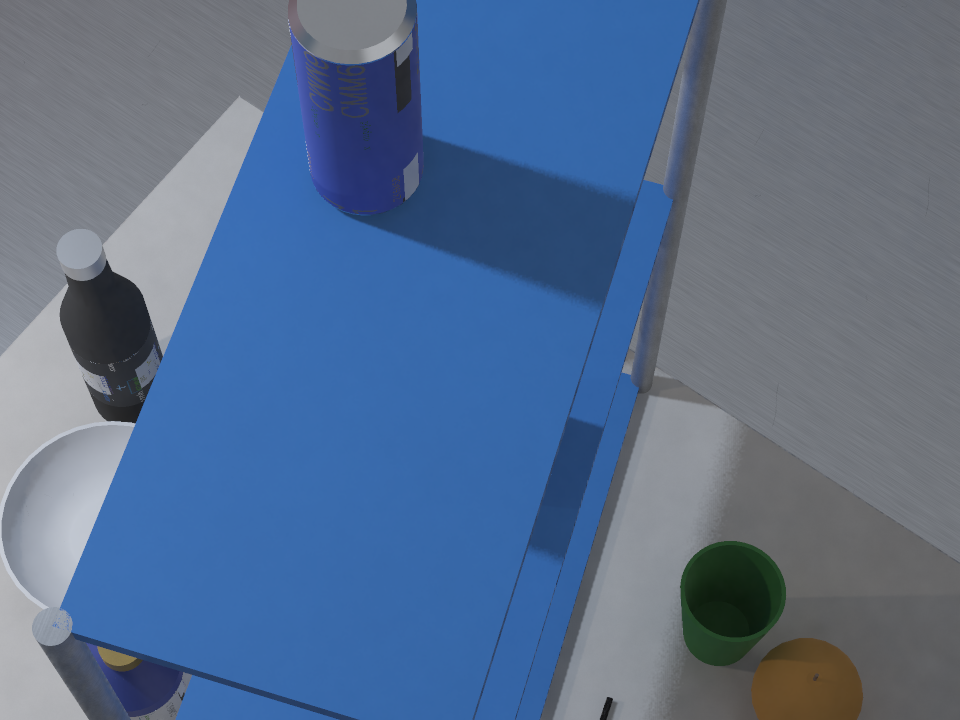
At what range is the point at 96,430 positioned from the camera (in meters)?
1.494

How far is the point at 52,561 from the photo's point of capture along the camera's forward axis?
147.9cm

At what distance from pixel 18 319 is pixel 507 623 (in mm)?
1387

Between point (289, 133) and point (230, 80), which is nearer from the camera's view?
point (289, 133)

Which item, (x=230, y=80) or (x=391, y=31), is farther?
(x=230, y=80)

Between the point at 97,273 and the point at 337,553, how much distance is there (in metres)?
0.530

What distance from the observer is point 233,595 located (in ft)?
2.827

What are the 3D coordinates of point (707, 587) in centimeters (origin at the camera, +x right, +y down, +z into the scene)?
(16.2, 16.2, 144.7)

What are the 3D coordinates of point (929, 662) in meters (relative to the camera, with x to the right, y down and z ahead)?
(0.323, 0.217, 1.457)

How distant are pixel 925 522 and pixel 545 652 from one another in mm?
972

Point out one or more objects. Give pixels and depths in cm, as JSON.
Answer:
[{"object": "cup", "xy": [729, 601], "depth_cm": 146.8}]

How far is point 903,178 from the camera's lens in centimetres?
249.3

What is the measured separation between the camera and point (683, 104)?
46.32 inches

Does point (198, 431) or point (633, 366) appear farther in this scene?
point (633, 366)

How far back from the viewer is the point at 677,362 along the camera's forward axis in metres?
2.388

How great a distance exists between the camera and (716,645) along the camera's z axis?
4.549 ft

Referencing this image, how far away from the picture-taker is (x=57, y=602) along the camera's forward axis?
145.1 centimetres

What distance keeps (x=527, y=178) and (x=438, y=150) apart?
44 mm
